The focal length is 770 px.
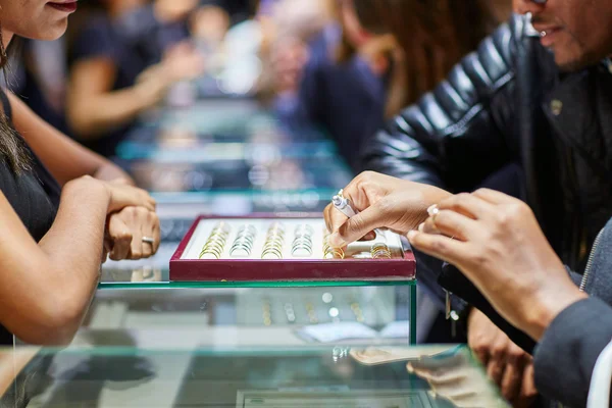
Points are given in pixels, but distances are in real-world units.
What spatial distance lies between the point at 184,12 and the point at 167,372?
17.0 ft

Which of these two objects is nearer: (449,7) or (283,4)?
(449,7)

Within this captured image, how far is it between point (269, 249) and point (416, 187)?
0.21 meters

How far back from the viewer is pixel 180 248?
3.34 feet

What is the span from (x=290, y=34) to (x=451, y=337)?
11.6 ft

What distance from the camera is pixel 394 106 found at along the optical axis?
2.57 meters

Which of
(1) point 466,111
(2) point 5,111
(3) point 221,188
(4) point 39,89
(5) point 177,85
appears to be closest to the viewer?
(2) point 5,111

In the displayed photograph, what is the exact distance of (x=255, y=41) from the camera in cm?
568

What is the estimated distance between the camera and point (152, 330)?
1154mm

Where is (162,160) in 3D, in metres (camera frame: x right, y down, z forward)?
(-0.47, -0.14, 2.54)

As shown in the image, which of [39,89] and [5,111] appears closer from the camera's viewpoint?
[5,111]

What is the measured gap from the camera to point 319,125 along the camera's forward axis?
389 cm

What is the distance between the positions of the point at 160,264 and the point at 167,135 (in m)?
2.13

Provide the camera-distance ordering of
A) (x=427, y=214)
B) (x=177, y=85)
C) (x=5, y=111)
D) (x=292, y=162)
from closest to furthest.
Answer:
(x=427, y=214)
(x=5, y=111)
(x=292, y=162)
(x=177, y=85)

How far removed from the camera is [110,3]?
406cm

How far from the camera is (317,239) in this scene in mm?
1081

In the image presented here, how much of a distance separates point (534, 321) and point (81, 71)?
121 inches

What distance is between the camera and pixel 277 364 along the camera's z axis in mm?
1011

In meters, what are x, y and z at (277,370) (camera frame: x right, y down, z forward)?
(-0.04, 0.21, 1.00)

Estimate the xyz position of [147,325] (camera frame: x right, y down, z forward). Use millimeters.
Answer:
(-239, 183, 1165)

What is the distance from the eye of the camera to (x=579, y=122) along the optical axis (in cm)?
143

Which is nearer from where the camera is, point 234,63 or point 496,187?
point 496,187

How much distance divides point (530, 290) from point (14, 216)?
0.57 meters
